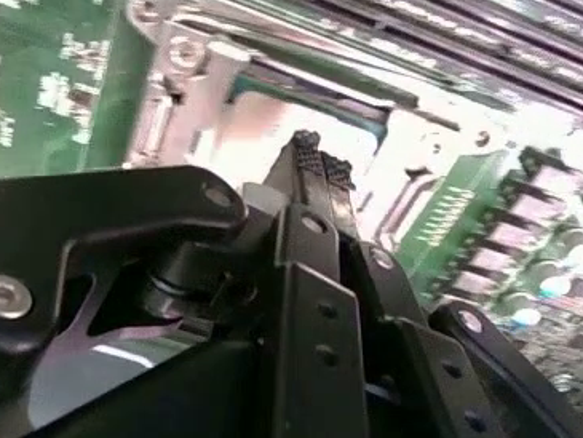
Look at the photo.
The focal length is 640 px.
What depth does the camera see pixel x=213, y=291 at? 11.0 centimetres.
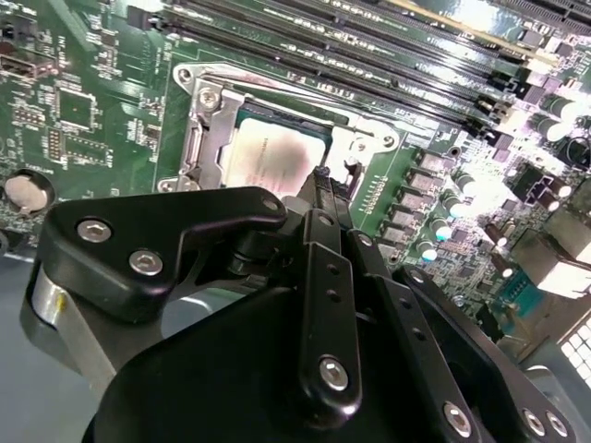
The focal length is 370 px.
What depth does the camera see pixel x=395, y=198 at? 18.3 centimetres.
